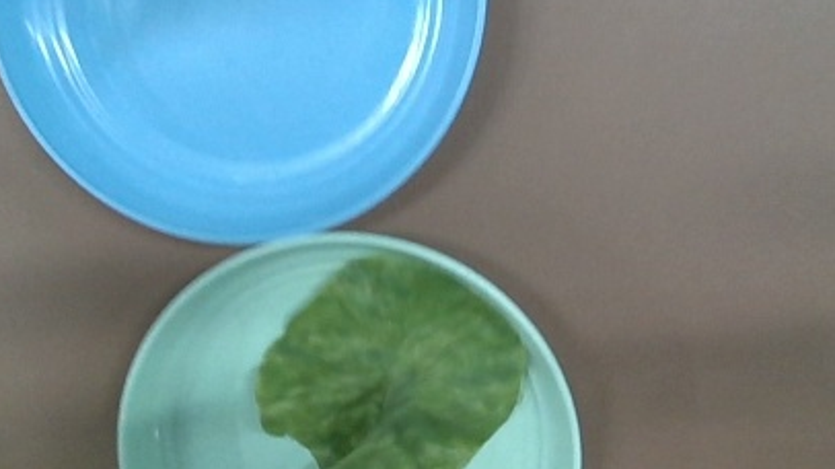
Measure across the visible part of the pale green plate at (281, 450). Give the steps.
True span ≈ 19.5 cm
Edge pixels: (120, 450), (578, 450)
Apparent span = 578 - 120 = 458 px
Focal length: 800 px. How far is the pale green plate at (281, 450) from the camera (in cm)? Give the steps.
Depth = focal length * true span / apparent span = 800 * 19.5 / 458 = 34.1 cm
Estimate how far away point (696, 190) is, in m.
0.334
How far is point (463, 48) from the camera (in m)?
0.310
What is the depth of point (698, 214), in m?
0.336
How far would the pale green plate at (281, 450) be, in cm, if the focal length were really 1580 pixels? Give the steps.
Depth = focal length * true span / apparent span = 1580 * 19.5 / 458 = 67.3 cm
